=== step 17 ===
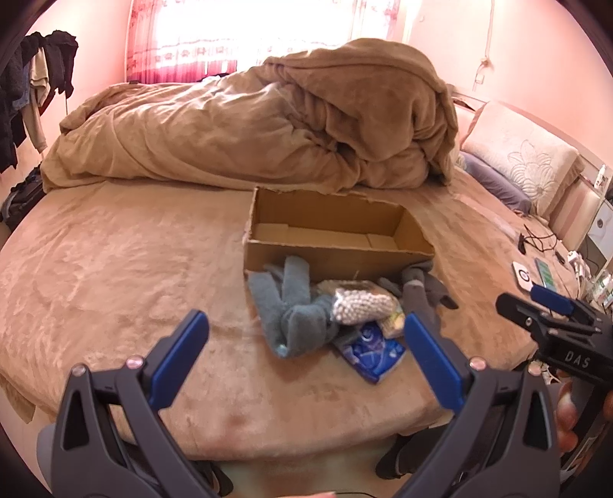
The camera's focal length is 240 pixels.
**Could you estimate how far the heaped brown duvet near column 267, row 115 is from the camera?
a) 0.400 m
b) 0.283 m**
a)

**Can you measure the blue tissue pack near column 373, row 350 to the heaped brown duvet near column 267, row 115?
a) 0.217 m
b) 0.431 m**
b)

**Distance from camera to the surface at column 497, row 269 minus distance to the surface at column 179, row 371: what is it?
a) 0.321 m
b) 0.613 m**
a)

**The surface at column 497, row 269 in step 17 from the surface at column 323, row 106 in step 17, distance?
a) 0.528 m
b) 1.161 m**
a)

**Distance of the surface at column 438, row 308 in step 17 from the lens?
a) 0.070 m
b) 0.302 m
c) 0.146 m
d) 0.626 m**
b)

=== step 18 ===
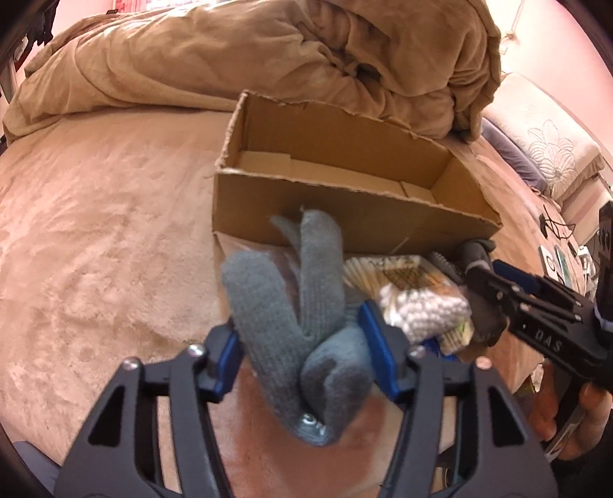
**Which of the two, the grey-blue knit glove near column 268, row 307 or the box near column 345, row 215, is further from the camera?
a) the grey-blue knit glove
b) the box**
b)

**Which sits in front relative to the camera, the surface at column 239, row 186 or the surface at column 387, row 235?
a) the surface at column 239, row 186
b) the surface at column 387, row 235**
a)

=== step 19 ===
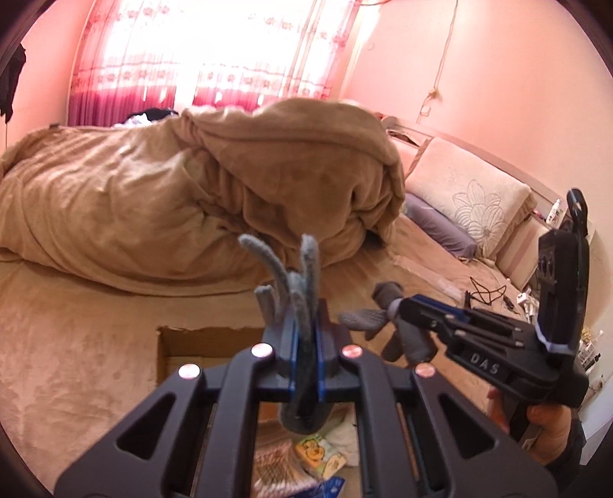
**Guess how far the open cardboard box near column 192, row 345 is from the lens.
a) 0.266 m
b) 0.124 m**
a)

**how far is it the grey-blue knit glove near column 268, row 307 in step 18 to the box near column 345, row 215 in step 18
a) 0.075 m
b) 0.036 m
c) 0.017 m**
a)

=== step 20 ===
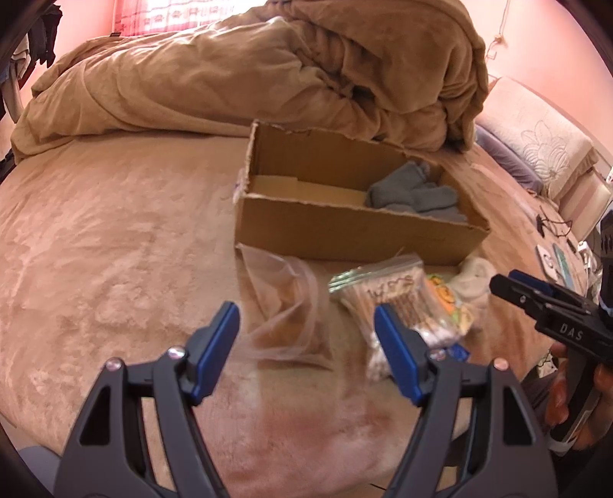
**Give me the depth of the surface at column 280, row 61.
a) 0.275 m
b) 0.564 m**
a)

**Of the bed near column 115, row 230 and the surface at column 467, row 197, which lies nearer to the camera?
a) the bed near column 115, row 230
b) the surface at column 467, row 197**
a)

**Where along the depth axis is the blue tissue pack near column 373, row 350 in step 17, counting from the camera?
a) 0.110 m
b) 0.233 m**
b)

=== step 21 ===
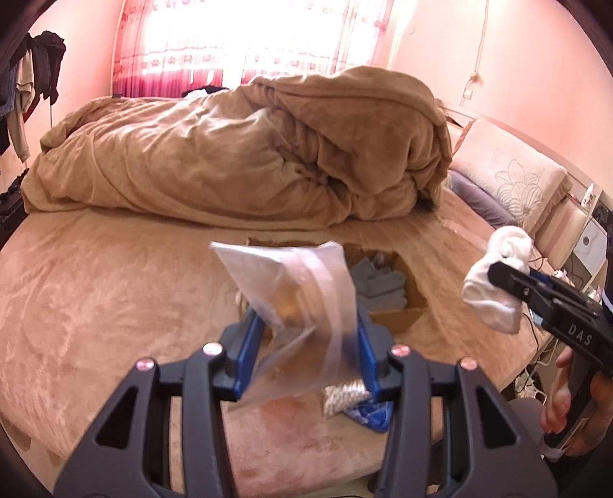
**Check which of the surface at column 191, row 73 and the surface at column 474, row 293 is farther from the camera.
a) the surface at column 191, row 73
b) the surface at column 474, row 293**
a)

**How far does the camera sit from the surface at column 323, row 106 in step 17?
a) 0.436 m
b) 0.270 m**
a)

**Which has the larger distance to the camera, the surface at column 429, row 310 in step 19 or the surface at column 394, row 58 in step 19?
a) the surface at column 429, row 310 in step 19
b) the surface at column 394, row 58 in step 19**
b)

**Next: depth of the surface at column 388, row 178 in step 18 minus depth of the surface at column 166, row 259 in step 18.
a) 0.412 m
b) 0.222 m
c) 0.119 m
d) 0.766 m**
c)

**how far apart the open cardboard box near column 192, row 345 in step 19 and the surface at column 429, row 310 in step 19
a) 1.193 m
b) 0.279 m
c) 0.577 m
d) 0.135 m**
b)

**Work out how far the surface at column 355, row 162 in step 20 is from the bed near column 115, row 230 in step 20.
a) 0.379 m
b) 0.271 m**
b)

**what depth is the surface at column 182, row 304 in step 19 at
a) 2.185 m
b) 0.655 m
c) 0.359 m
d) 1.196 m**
c)

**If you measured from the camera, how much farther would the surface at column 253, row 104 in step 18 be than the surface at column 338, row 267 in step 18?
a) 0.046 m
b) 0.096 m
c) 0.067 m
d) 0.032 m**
c)

